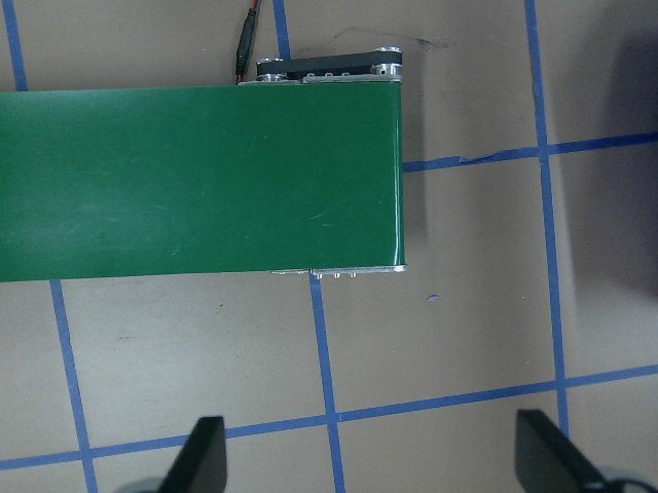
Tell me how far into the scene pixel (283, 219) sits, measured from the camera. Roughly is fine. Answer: I'd say 39 cm.
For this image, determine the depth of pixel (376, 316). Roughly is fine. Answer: About 47 cm from the camera.
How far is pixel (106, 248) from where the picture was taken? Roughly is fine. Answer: Maybe 38 cm.
